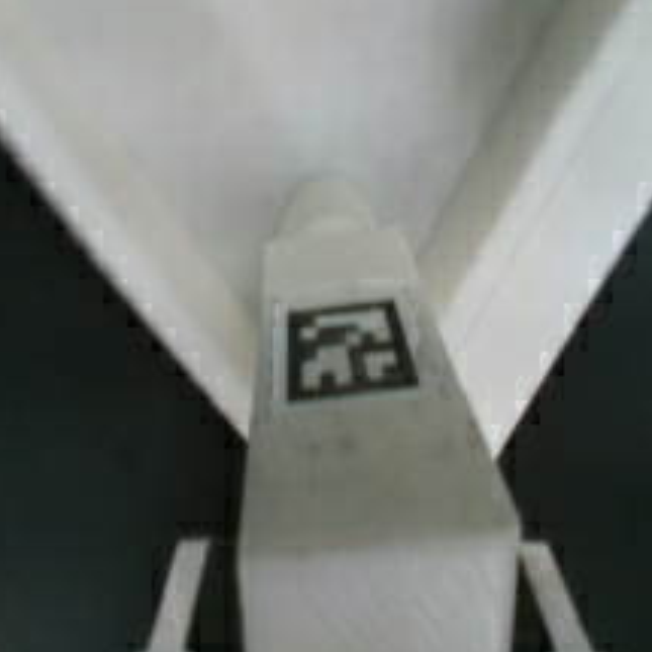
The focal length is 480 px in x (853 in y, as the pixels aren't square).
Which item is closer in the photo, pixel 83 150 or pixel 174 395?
pixel 83 150

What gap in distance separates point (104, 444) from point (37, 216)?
4.2 cm

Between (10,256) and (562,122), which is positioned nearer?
(562,122)

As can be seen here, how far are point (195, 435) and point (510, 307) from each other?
94mm

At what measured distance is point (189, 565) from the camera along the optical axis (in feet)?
0.281

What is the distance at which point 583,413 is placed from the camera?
0.525 feet

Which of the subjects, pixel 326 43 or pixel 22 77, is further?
pixel 326 43

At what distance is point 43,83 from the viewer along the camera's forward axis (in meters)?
0.113

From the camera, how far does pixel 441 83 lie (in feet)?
0.439

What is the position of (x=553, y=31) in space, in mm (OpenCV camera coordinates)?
(61, -44, 129)

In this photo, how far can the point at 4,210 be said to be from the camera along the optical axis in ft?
0.431

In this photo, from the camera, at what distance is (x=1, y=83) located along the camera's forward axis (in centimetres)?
10.2

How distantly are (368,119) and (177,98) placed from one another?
0.171 feet

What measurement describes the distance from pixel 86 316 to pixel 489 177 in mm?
115

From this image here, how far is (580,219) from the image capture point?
0.117 meters

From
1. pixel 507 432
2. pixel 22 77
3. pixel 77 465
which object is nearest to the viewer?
pixel 22 77

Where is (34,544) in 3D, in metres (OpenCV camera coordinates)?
(-0.093, 0.039, 0.153)

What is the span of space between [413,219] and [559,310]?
0.136ft

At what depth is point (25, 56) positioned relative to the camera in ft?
0.368

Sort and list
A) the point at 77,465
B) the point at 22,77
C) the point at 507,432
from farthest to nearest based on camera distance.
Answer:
1. the point at 77,465
2. the point at 507,432
3. the point at 22,77

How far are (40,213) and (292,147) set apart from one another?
0.230 ft

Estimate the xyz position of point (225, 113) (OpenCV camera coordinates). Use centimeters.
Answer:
(-2.7, -3.3, 13.1)

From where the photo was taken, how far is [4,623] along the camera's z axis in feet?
0.519
